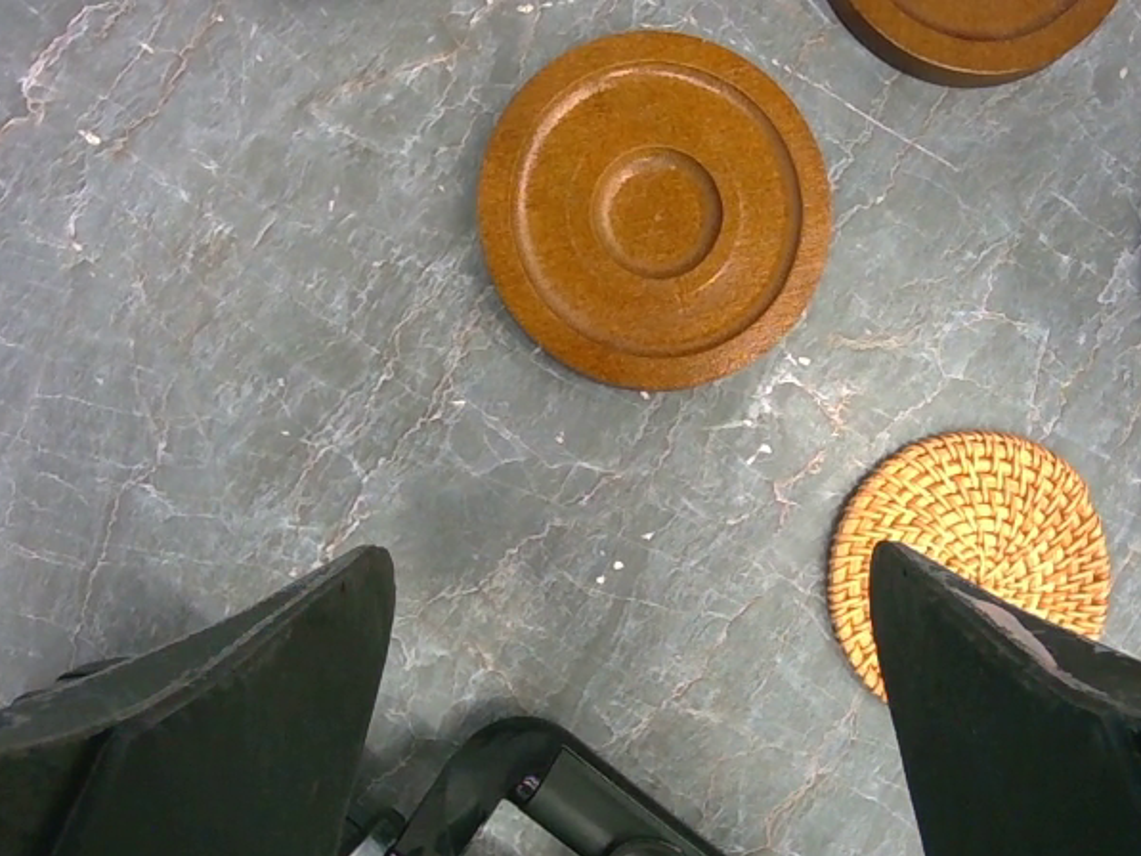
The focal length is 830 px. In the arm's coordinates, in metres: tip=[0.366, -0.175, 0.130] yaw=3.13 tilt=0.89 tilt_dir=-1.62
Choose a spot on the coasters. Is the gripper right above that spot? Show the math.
Coasters: at (656, 209)
Spot straight below the gripper: (612, 520)
Error right in the picture ≈ 0.014 m
Error up in the picture ≈ 0.097 m
Picture right, in the arm's axes = (cos(yaw), sin(yaw)) = (cos(3.13), sin(3.13)) = (-1.000, 0.012)
Picture up, in the arm's axes = (-sin(yaw), cos(yaw)) = (-0.012, -1.000)
Move = error right × picture right + error up × picture up = 0.014 × (-1.000, 0.012) + 0.097 × (-0.012, -1.000) = (-0.015, -0.097) m
Target = tip + move = (0.366, -0.175) + (-0.015, -0.097) = (0.351, -0.272) m
Length of the move = √((-0.015)² + (-0.097)²) = 0.098 m
Lined up (within 0.02 m)? 0.098 ≥ 0.02, so no
